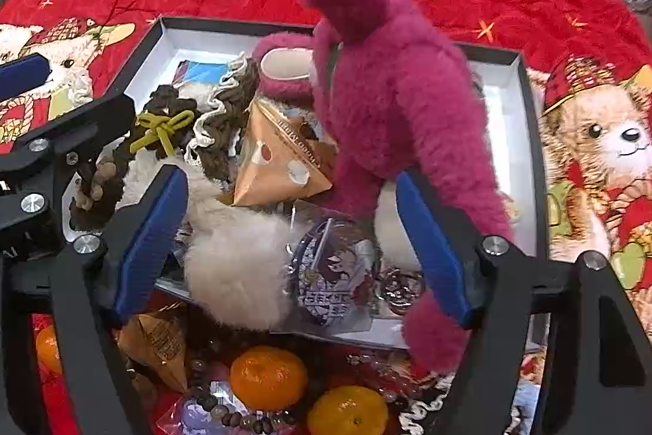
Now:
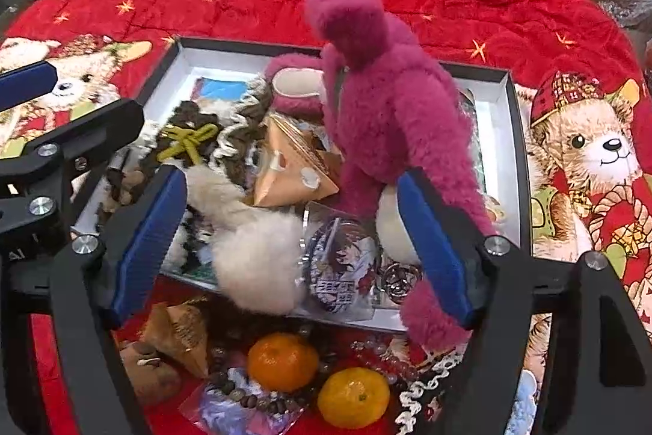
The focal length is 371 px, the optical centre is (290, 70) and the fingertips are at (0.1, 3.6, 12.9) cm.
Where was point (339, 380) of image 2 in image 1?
[332, 400]
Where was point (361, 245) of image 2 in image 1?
[357, 249]
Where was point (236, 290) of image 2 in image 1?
[213, 301]
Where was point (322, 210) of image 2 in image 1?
[311, 209]
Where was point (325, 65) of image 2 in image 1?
[317, 43]
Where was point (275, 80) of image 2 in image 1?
[263, 61]
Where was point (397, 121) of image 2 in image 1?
[400, 105]
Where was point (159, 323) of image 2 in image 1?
[131, 333]
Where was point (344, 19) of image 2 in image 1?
out of view
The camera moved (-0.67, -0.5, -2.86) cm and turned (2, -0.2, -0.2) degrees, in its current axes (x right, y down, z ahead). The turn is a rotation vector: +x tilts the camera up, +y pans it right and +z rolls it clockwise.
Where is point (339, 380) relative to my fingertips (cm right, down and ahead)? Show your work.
Match in image 1: (332, 400)
Lens distortion: too large to triangulate
Estimated depth ≈ 14.7 cm
Right of the camera ≈ 2.7 cm
Down from the camera ≈ 16.9 cm
From the fingertips = (right, down, depth) - fingertips = (2.7, 16.9, 14.7) - (0.1, 3.6, 12.9) = (2.6, 13.3, 1.8) cm
If I closed now, would that point be between the fingertips? no
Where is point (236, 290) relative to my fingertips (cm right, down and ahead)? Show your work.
Match in image 1: (213, 301)
Lens distortion: too large to triangulate
Estimated depth ≈ 15.8 cm
Right of the camera ≈ -2.6 cm
Down from the camera ≈ 10.9 cm
From the fingertips = (right, down, depth) - fingertips = (-2.6, 10.9, 15.8) - (0.1, 3.6, 12.9) = (-2.7, 7.3, 2.9) cm
If I closed now, would that point be between the fingertips? no
